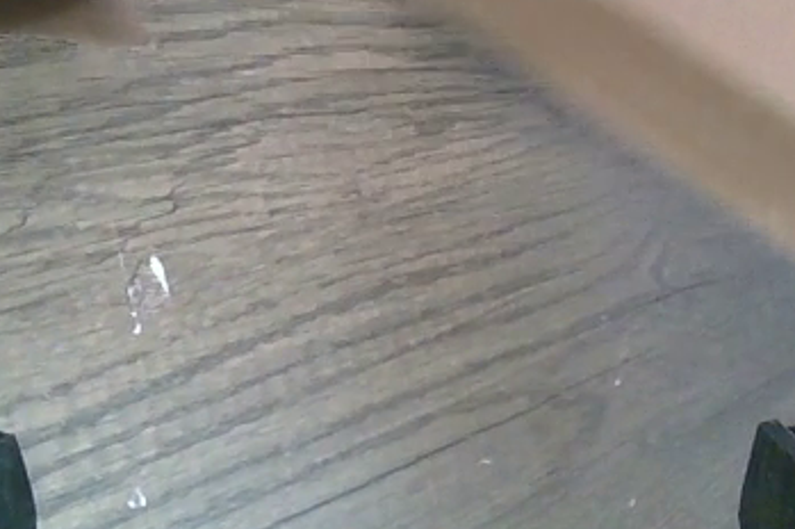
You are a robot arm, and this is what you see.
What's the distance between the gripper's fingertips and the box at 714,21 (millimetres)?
The box at 714,21 lies roughly 220 mm from the fingertips.

